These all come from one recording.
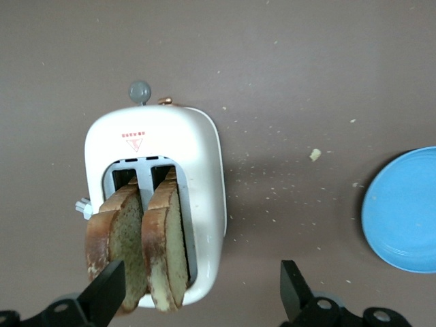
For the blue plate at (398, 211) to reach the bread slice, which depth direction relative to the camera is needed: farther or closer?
Closer.
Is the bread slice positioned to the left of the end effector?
Yes.
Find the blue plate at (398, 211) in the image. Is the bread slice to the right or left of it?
Left.
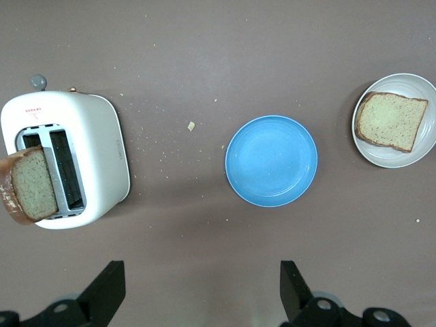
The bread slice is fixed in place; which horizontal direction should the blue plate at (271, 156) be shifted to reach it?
Left.
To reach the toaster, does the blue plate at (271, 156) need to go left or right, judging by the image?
Left.
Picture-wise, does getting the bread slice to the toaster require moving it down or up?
Up.
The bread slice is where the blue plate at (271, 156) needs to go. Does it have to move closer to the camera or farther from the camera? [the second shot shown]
Closer.
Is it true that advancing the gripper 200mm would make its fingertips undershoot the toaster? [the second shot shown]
Yes.
